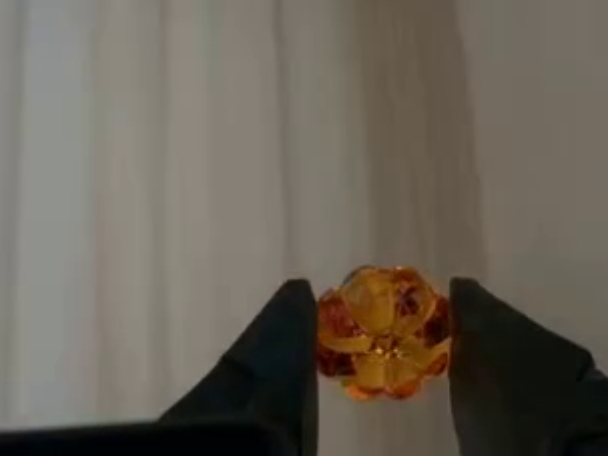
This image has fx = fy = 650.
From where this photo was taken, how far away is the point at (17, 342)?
0.204 m.
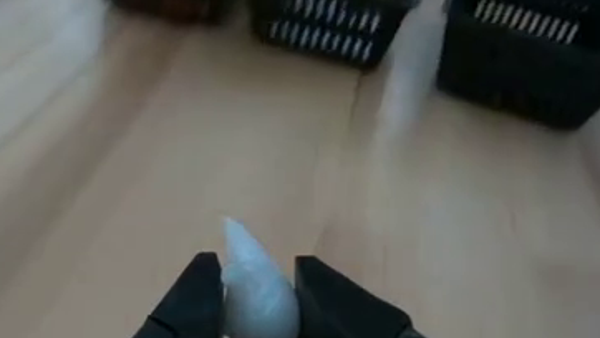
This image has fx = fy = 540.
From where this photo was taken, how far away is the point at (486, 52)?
0.337 m.
